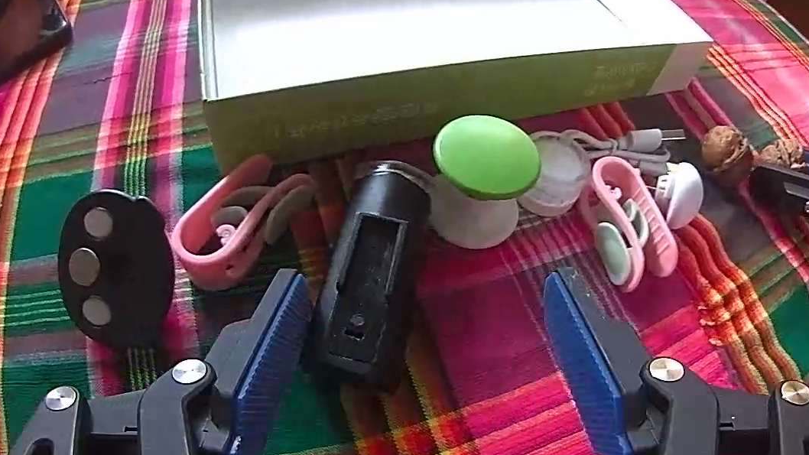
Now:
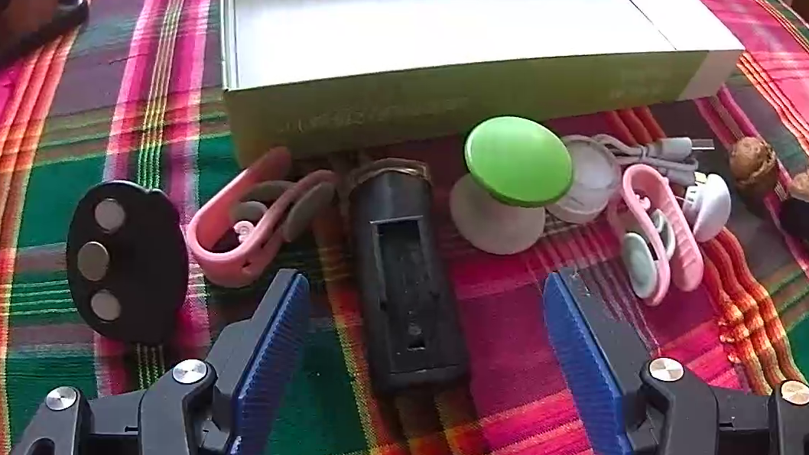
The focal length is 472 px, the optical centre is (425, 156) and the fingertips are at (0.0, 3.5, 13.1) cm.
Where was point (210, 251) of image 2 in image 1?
[195, 255]
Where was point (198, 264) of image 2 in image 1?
[184, 268]
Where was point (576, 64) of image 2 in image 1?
[545, 63]
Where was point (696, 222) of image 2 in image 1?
[669, 209]
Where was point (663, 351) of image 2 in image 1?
[645, 339]
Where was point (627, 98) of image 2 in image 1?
[598, 95]
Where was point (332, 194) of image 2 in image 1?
[309, 197]
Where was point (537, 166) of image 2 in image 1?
[505, 161]
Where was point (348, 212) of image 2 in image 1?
[334, 214]
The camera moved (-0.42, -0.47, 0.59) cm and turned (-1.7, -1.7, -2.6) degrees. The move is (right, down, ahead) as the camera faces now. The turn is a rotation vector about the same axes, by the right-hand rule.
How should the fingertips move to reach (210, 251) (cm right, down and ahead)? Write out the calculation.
Same point in image 1: (195, 255)
Lens distortion: noticeable, but triangulation still works here
Corrected for the turn = (195, 255) rotated by (1.7, 1.7, 2.6) degrees = (209, 229)
Shift in y = 229 - 251 = -22 px
Pixels from centre = 229 - 156 = 73 px
Depth = (focal length × move down - pixels from centre × move ahead) / shift = (472 × (-0.47) - 73 × 0.59) / (-22) = (-221.84 - 43.07) / (-22) = -264.91 / (-22) = 12.0 cm
Right of the camera ≈ -6.0 cm
Down from the camera ≈ 2.7 cm
Offset = (right, down, depth) - fingertips = (-6.0, 2.7, 12.0) - (0.0, 3.5, 13.1) = (-6.0, -0.8, -1.1) cm
Between the fingers? no
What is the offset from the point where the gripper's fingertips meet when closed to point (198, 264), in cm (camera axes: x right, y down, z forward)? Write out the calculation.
Same point in image 1: (184, 268)
Lens distortion: noticeable, but triangulation still works here
Corrected for the turn = (184, 268) rotated by (1.7, 1.7, 2.6) degrees = (198, 241)
Shift in y = 241 - 264 = -23 px
Pixels from centre = 241 - 156 = 85 px
Depth = (focal length × move down - pixels from centre × move ahead) / shift = (472 × (-0.47) - 85 × 0.59) / (-23) = (-221.84 - 50.15) / (-23) = -271.99 / (-23) = 11.8 cm
Right of the camera ≈ -6.3 cm
Down from the camera ≈ 3.0 cm
Offset = (right, down, depth) - fingertips = (-6.3, 3.0, 11.8) - (0.0, 3.5, 13.1) = (-6.3, -0.5, -1.3) cm
Between the fingers? no
